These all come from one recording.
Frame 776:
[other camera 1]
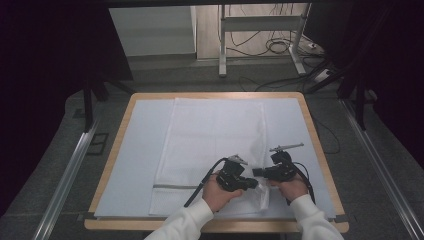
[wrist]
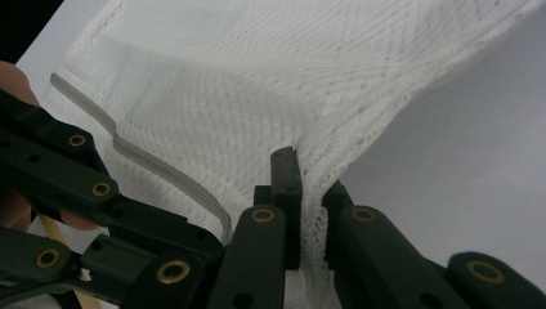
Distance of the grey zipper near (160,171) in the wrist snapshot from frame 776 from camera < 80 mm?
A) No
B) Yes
A) No
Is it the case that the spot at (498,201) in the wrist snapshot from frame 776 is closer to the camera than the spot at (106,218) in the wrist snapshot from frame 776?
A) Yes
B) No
B) No
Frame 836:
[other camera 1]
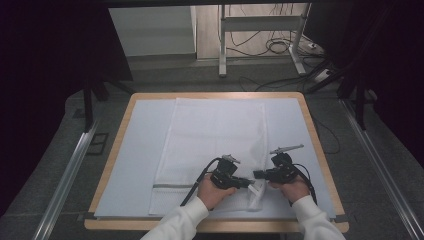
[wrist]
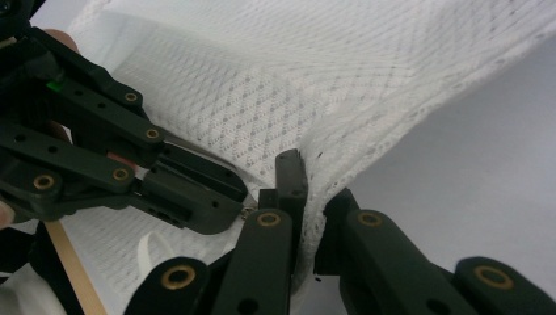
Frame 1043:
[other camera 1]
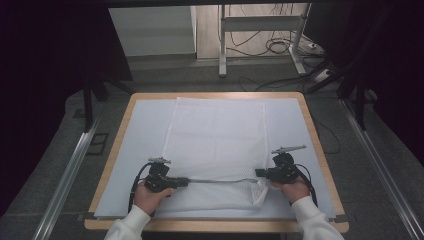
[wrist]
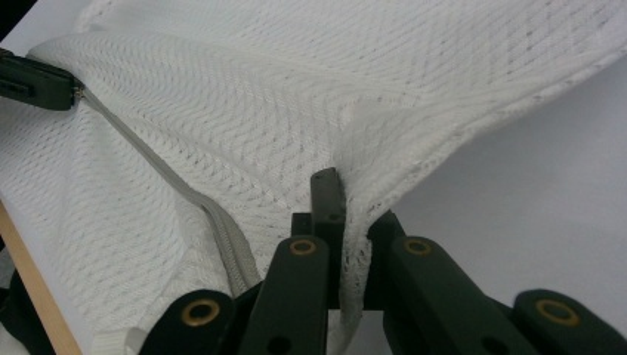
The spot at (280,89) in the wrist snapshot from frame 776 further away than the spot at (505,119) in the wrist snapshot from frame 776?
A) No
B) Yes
B) Yes
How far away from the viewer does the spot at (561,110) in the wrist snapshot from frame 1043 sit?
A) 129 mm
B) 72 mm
A) 129 mm
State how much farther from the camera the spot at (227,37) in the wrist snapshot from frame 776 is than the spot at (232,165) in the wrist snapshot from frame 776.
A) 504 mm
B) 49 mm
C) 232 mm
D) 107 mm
B) 49 mm
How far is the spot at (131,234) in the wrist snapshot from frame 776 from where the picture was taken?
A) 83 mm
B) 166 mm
A) 83 mm
